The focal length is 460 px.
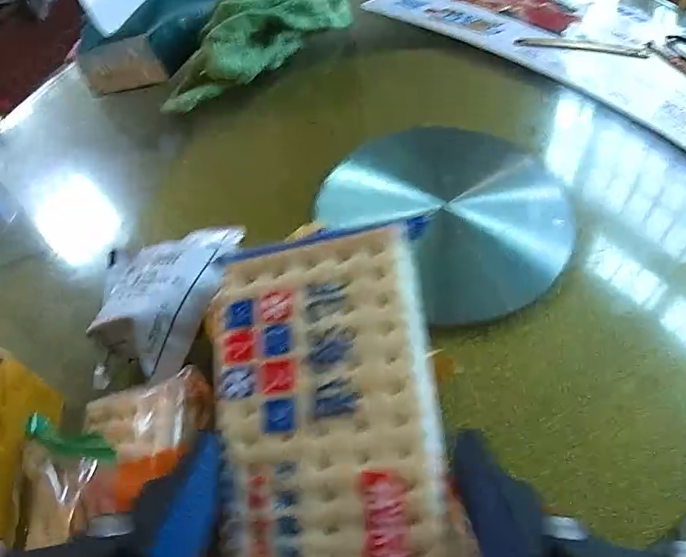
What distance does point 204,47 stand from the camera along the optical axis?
0.270m

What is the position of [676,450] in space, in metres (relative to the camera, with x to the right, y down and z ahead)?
(0.126, 0.060, 0.127)

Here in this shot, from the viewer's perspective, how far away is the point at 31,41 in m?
0.876

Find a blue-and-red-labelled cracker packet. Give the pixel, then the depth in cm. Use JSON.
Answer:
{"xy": [331, 398], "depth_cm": 10.7}

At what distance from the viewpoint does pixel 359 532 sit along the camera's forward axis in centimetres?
9.0

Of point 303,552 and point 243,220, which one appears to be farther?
point 243,220

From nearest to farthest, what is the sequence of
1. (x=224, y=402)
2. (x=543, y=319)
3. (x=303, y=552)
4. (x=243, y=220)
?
(x=303, y=552) < (x=224, y=402) < (x=543, y=319) < (x=243, y=220)

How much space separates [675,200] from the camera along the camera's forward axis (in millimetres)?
188

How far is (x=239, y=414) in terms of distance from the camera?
0.109 m

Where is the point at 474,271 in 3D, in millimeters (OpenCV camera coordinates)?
(53, -3, 179)

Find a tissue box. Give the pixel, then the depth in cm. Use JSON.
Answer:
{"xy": [125, 37], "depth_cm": 28.1}

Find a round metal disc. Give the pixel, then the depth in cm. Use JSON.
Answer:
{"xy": [443, 223], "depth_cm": 19.4}

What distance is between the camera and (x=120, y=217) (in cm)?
23.2

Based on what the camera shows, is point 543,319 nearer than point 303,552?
No

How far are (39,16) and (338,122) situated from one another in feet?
3.819

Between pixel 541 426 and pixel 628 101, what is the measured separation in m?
0.220

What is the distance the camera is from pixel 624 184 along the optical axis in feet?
0.646

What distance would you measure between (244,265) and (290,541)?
78 millimetres

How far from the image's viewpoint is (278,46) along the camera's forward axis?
285mm

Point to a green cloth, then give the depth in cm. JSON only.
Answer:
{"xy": [259, 31], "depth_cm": 28.1}

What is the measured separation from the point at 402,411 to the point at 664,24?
0.459 meters
